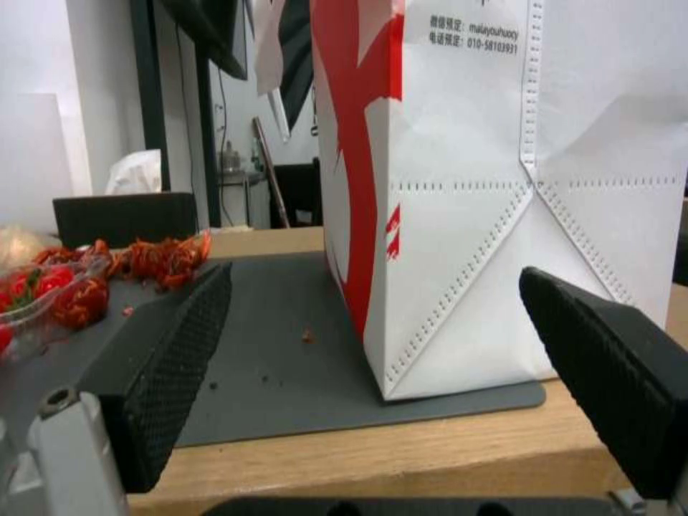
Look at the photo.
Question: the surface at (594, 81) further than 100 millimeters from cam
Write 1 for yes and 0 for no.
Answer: 1

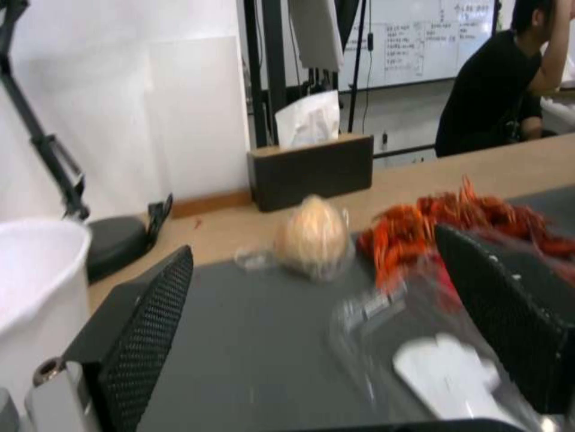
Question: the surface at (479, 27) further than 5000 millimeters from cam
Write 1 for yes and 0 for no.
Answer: 0

